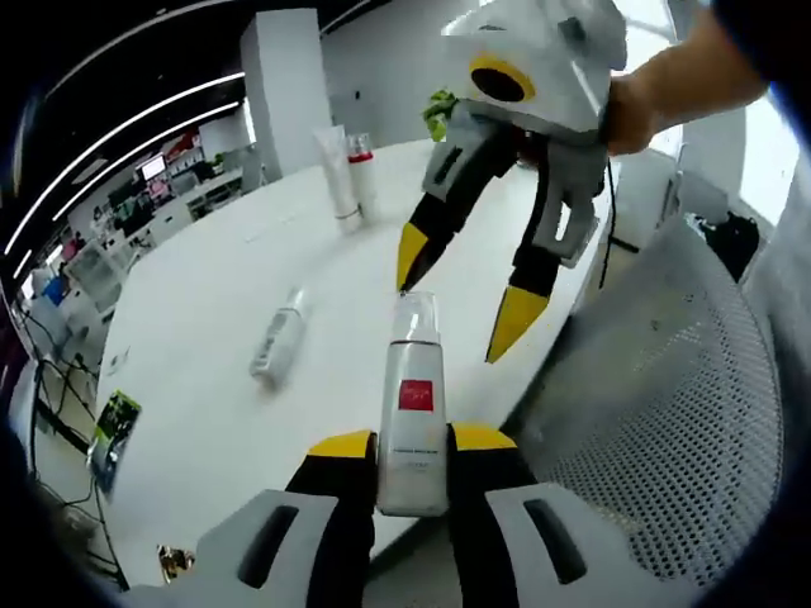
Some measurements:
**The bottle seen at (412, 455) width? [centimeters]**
It measures about 2.5 cm.

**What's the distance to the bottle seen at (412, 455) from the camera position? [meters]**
About 0.090 m.

